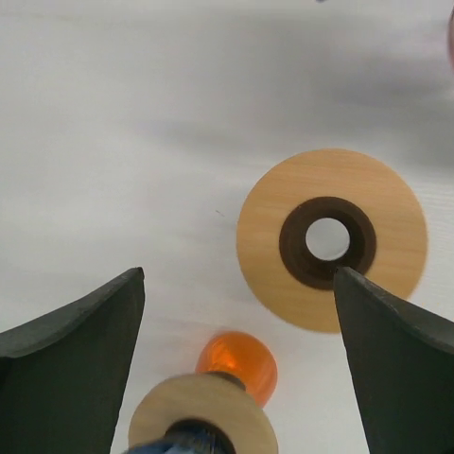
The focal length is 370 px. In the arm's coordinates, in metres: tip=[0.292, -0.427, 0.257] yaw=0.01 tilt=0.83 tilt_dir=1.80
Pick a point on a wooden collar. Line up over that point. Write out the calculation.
Wooden collar: at (203, 416)
Where the gripper would land: (275, 245)
Error right in the picture: about -0.056 m
Error up in the picture: about -0.131 m
Picture right, in the arm's axes = (cos(yaw), sin(yaw)) = (cos(0.01), sin(0.01)) = (1.000, 0.010)
Picture up, in the arm's axes = (-sin(yaw), cos(yaw)) = (-0.010, 1.000)
Move = error right * picture right + error up * picture up = -0.056 * (1.000, 0.010) + (-0.131) * (-0.010, 1.000) = (-0.055, -0.132) m
Target = tip + move = (0.292, -0.427) + (-0.055, -0.132) = (0.237, -0.559) m
Length of the move = sqrt((-0.055)^2 + (-0.132)^2) = 0.143 m
Lined up before the move (within 0.02 m)? 0.143 >= 0.02, so no
